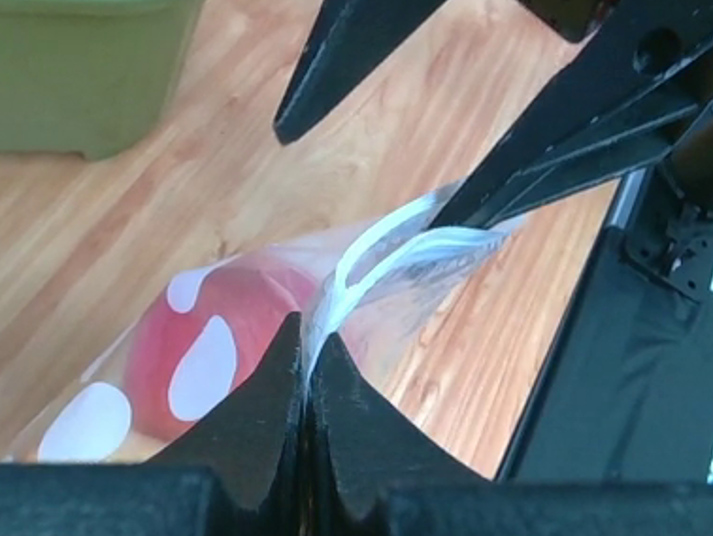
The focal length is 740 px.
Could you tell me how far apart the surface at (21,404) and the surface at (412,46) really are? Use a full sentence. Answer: The vector from the surface at (21,404) to the surface at (412,46) has a length of 14.4 inches.
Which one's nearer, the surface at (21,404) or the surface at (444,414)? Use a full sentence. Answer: In the depth comparison of the surface at (21,404) and the surface at (444,414), the closer one is the surface at (21,404).
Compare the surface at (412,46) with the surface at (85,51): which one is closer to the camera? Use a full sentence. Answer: Between the surface at (412,46) and the surface at (85,51), the one more in the foreground is the surface at (85,51).
